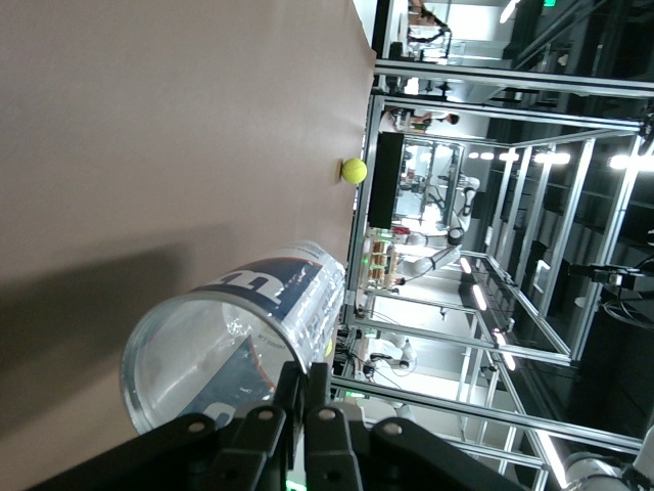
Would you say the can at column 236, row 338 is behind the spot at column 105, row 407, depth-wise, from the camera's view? No
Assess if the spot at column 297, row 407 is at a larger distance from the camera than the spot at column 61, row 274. No
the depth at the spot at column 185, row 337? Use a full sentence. Measured from the camera, the spot at column 185, row 337 is 18.5 centimetres away.
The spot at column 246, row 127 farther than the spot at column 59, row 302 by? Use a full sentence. Compared with the spot at column 59, row 302, the spot at column 246, row 127 is farther from the lens by 20.0 centimetres.
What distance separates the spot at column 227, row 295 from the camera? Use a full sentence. Along the camera's viewing axis, the spot at column 227, row 295 is 14.8 centimetres out.
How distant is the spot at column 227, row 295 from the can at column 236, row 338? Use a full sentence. Measured point to point, the can at column 236, row 338 and the spot at column 227, row 295 are 7.3 centimetres apart.
